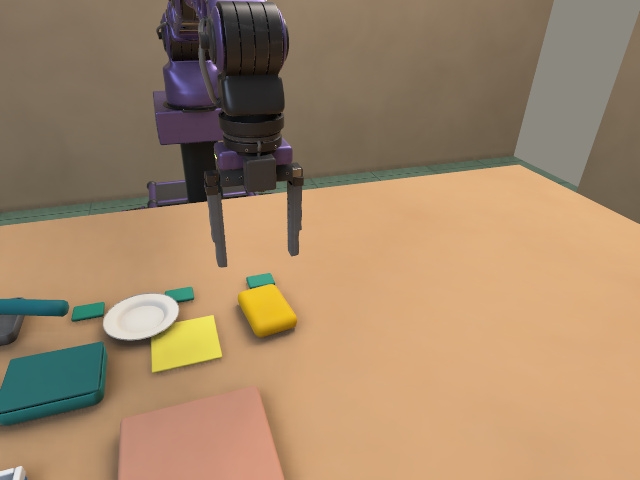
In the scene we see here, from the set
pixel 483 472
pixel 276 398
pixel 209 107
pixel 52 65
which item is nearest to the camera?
pixel 483 472

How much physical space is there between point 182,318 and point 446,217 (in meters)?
0.546

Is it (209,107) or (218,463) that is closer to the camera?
(218,463)

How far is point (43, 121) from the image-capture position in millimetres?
2295

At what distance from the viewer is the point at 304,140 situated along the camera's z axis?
2.832 m

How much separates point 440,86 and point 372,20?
675 millimetres

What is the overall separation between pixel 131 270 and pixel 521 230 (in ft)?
2.309

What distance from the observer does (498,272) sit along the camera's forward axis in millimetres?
717

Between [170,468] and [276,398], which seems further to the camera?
[276,398]

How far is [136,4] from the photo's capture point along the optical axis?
2.183 metres

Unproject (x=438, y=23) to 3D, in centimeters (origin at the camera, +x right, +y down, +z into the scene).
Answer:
(74.1, -135.4, 274.9)

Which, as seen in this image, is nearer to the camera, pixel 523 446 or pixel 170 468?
pixel 170 468

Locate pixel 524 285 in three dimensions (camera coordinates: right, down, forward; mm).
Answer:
(320, 71, 688)

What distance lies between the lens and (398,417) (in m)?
0.472

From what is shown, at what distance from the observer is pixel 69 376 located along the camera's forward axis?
47.8 centimetres

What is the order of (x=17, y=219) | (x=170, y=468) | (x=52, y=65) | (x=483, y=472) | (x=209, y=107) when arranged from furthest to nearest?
(x=17, y=219) > (x=52, y=65) > (x=209, y=107) > (x=483, y=472) > (x=170, y=468)

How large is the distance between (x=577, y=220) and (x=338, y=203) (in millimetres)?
483

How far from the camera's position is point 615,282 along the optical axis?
0.701 metres

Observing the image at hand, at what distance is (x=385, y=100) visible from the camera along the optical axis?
9.464 feet

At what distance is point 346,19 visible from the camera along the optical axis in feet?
8.375

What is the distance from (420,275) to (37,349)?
1.774ft

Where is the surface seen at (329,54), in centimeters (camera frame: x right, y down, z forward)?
(5.7, -110.5, 261.8)

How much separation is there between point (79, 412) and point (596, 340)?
636 millimetres
